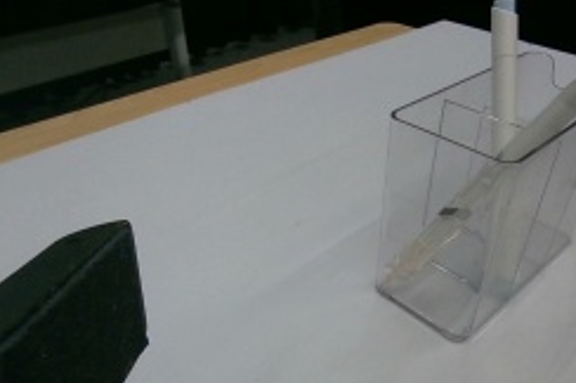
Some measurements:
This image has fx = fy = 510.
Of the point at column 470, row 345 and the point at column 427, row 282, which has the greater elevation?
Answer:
point at column 427, row 282
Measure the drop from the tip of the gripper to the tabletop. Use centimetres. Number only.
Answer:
12.3
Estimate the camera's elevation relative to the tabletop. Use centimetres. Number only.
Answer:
19.7
